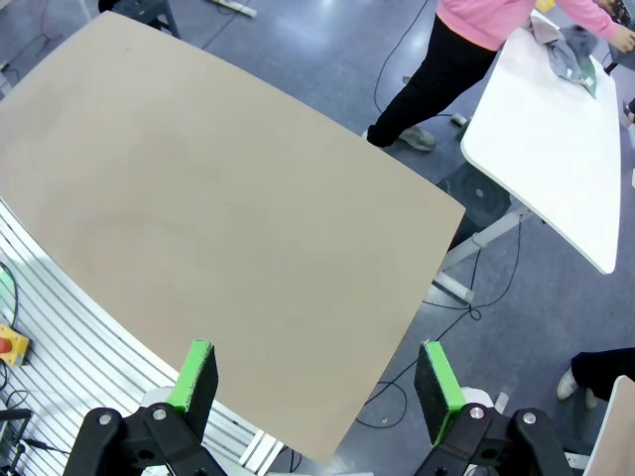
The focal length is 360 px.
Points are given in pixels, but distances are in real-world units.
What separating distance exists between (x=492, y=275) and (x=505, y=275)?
3.48 inches

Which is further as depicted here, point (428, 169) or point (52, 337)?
point (428, 169)

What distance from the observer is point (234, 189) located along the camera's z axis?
67.6 cm

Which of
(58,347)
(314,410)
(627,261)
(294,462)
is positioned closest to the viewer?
(314,410)

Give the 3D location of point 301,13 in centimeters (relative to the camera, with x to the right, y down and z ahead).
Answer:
(-12.7, -162.9, 214.6)

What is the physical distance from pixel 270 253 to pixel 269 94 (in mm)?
379

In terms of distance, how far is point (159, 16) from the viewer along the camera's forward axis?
5.407ft

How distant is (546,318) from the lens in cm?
167.7

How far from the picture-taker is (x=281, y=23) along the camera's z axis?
207.8cm

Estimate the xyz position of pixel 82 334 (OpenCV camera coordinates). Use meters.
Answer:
(-0.526, 0.197, 0.661)

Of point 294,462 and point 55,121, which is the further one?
point 294,462

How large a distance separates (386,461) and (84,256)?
1.405m

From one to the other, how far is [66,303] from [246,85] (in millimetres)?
656

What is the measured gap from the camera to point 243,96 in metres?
0.753

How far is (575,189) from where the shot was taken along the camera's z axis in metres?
0.852

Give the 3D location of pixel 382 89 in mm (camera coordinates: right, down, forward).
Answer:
(378, -936, 1990)

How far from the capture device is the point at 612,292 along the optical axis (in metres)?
1.818

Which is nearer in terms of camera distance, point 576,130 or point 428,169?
point 576,130

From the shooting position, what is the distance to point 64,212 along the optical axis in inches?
23.79

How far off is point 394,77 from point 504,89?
4.110ft

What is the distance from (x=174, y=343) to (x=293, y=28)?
2.207 meters

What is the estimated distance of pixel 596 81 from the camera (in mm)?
1122

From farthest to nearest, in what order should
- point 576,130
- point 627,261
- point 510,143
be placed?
1. point 627,261
2. point 576,130
3. point 510,143
